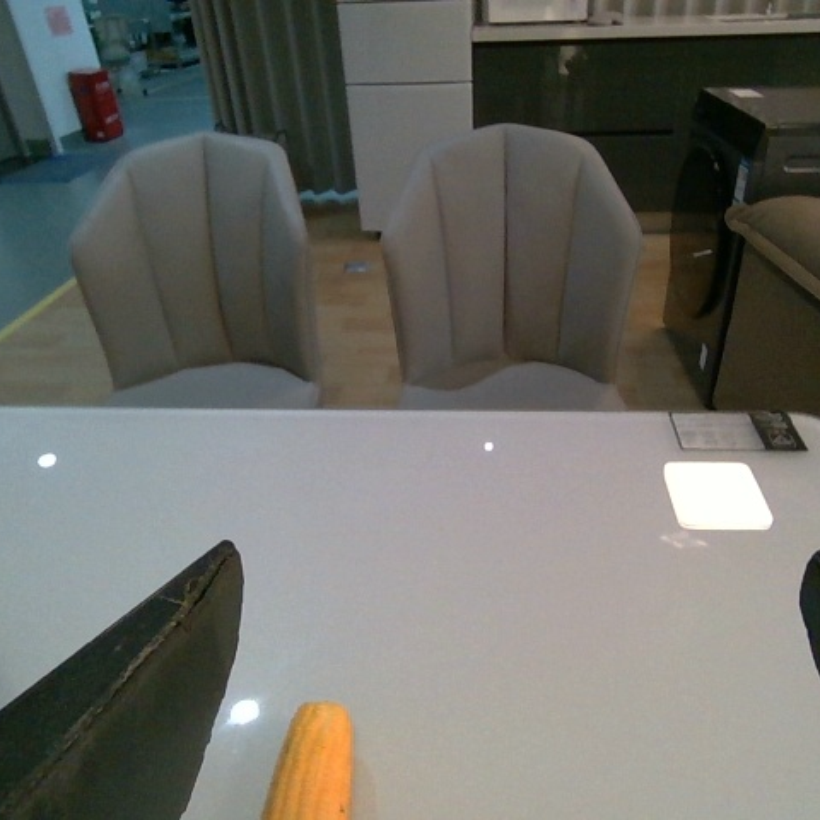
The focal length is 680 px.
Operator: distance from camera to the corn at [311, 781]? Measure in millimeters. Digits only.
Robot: 364
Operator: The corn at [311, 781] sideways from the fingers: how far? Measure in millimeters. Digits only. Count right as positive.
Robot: -91
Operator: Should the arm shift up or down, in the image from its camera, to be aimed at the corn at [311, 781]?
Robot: down
